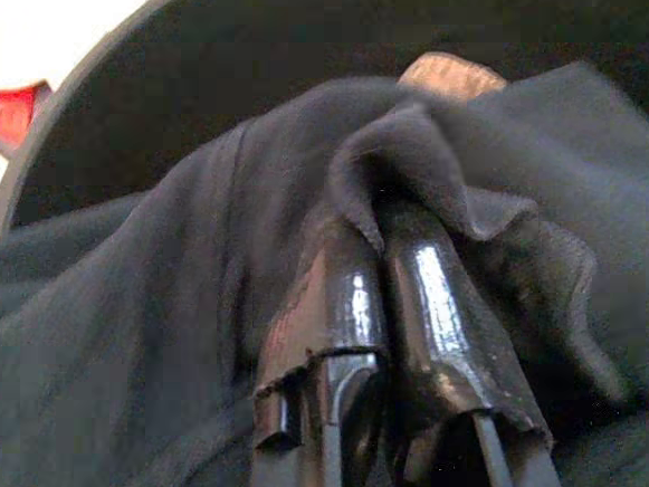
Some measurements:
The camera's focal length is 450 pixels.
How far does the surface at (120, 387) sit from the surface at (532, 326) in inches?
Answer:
3.0
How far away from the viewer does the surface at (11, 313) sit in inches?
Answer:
4.1
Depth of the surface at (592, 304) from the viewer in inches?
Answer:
3.2
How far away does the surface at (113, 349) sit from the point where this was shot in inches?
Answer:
3.4
